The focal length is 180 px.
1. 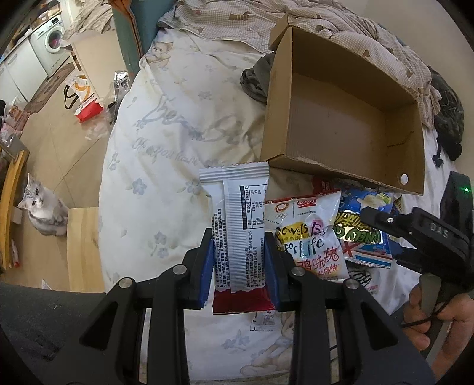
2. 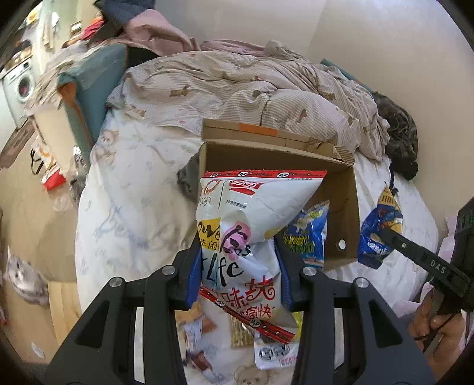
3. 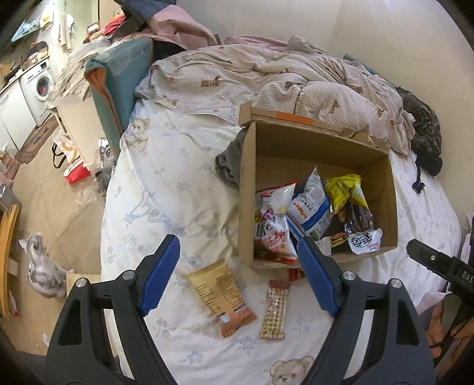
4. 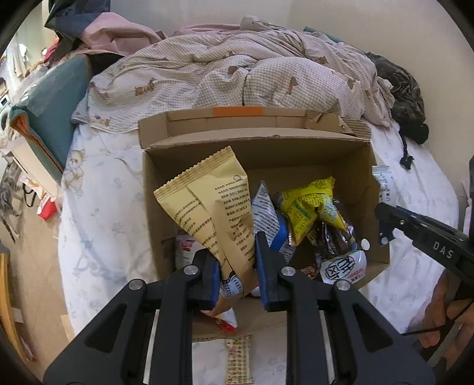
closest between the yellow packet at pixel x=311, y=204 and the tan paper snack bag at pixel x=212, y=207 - The tan paper snack bag.
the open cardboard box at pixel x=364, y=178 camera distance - 219 mm.
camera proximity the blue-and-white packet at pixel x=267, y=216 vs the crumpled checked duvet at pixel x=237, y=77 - The blue-and-white packet.
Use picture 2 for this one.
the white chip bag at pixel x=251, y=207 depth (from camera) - 93 mm.
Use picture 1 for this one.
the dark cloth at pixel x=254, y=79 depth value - 275 mm.
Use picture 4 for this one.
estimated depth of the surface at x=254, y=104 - 388 mm.
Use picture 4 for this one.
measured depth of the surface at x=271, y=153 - 206 mm.
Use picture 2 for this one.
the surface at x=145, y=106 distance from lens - 473 mm.
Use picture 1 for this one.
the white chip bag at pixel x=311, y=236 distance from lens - 168 mm.
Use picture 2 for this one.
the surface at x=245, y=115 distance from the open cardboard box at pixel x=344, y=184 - 344 mm.
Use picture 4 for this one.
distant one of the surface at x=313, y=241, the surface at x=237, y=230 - The surface at x=313, y=241.
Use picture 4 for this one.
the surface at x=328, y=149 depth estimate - 216 mm.
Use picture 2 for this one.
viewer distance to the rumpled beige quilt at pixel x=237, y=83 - 554 mm.
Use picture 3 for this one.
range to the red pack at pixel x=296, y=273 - 257 mm.
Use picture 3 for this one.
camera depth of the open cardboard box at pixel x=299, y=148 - 289 mm.
